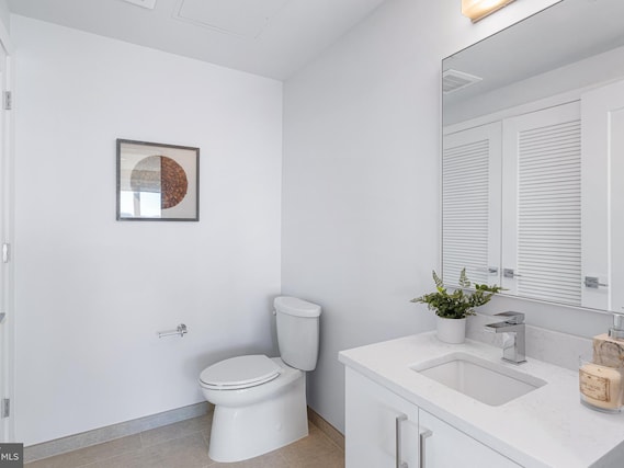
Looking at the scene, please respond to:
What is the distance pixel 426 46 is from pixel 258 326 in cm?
205

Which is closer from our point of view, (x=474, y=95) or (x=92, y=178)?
(x=474, y=95)

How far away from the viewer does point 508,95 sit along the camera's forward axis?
4.23ft

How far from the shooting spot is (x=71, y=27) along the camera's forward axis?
6.28 feet

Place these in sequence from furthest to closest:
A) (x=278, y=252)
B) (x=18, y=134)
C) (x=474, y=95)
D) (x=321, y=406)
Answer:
(x=278, y=252) > (x=321, y=406) > (x=18, y=134) > (x=474, y=95)

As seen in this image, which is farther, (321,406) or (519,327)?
(321,406)

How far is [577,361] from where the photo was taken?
108 centimetres

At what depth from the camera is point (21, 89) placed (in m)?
1.80

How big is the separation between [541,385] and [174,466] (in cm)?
181

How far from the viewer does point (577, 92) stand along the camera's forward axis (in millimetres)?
1097

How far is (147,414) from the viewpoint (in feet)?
7.03

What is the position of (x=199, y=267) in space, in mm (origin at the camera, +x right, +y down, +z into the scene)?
(-782, 234, 2329)

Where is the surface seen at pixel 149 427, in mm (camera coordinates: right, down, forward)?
(-1038, 1239, 2143)

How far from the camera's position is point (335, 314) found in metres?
2.09

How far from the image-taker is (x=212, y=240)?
2.38 metres

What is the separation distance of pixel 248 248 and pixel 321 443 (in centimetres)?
135

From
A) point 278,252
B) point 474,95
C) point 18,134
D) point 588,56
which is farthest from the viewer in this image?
point 278,252

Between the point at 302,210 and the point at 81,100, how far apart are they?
1493 millimetres

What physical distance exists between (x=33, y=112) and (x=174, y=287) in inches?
50.1

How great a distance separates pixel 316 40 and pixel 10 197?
6.21 ft

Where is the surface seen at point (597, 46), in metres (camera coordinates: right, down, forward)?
(0.86, -0.57, 1.07)

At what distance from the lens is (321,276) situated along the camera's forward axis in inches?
86.8

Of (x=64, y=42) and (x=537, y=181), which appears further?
(x=64, y=42)
